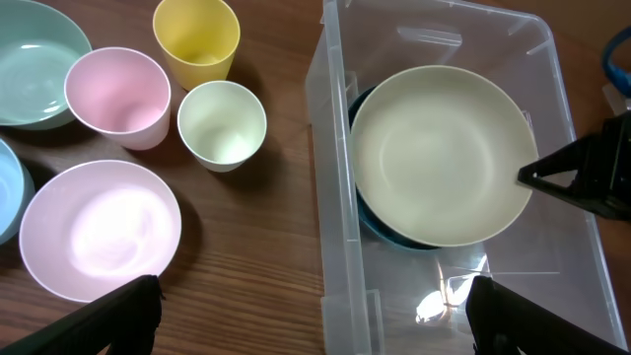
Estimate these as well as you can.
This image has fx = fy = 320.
[INFO] nearer item, the spot at pixel <183, 21> vs the spot at pixel <491, 300>: the spot at pixel <491, 300>
[INFO] the spot at pixel <31, 319> camera depth: 0.277 m
[INFO] the cups near <222, 122> depth estimate: 0.351 m
[INFO] the cups near <222, 122> to the spot at pixel <491, 300> straight line: 0.321 m
[INFO] measured distance the spot at pixel <309, 278> to the spot at pixel <183, 21>: 0.300 m
[INFO] est. distance the spot at pixel <201, 179> to the spot at pixel <31, 319>: 0.187 m
[INFO] depth to the spot at pixel <393, 226>: 0.326 m
[INFO] real distance the spot at pixel <33, 128> to the spot at pixel <393, 226>: 0.353 m
